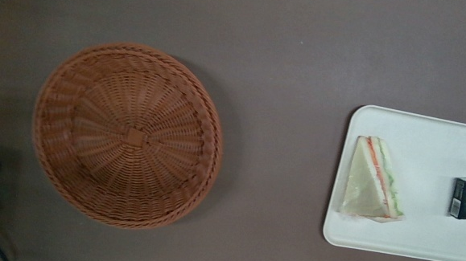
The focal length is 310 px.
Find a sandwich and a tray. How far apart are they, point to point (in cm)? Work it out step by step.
Sandwich: at (372, 180), depth ≈ 54.4 cm
Tray: at (426, 239), depth ≈ 59.6 cm
Offset across the image ≈ 17.1 cm
Depth offset = 59.6 − 54.4 = 5.2 cm
Total distance = √(offset across the image² + depth offset²) = √(17.1² + 5.2²) = 17.9 cm
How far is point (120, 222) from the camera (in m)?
0.516
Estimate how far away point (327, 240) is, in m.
0.582
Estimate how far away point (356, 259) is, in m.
0.604
